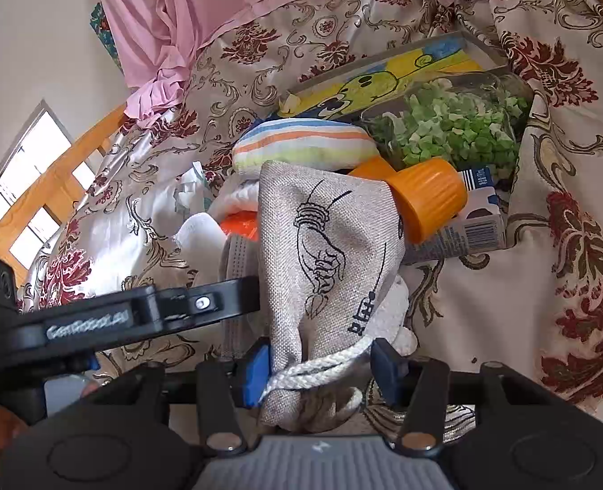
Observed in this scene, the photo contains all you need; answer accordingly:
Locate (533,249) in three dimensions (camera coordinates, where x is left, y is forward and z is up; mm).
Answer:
(-151, 178, -1)

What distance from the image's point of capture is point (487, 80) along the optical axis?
0.848ft

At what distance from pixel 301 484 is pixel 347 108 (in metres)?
0.498

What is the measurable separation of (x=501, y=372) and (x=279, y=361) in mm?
82

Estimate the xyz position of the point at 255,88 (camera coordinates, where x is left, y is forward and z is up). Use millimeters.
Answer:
(99, 630, 325)

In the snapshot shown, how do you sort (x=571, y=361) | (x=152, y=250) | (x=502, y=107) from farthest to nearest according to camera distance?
(x=152, y=250) > (x=502, y=107) > (x=571, y=361)

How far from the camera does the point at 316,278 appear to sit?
14.0cm

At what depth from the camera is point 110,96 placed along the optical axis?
1.207m

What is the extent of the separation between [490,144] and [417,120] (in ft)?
0.237

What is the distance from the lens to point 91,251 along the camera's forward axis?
36.4 centimetres

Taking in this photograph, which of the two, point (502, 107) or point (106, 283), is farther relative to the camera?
point (106, 283)

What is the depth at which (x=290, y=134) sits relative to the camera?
0.271m

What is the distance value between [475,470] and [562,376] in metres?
0.136

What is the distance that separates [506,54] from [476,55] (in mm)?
82

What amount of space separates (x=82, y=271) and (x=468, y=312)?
1.349 ft

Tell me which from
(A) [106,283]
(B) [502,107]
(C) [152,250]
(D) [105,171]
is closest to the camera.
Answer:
(B) [502,107]

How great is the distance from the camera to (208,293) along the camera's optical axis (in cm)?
15.0

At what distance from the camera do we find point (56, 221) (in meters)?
0.589

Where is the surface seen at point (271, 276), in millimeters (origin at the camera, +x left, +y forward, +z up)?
(13, 137, -13)

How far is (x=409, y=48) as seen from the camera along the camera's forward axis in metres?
0.494

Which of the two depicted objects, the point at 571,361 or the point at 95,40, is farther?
the point at 95,40

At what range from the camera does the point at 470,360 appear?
162 mm

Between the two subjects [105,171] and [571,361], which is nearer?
[571,361]
